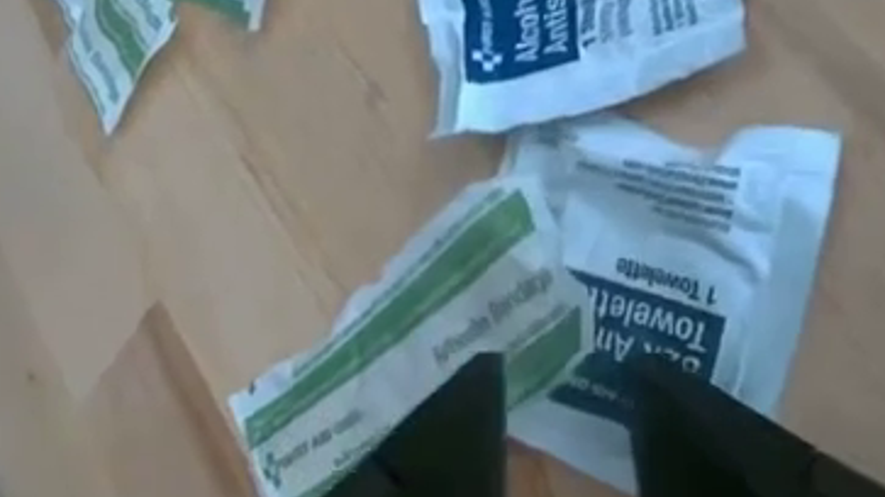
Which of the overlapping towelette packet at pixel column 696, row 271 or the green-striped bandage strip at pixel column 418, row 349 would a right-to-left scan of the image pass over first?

the overlapping towelette packet

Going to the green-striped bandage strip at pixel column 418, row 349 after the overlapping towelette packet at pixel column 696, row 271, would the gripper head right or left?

left

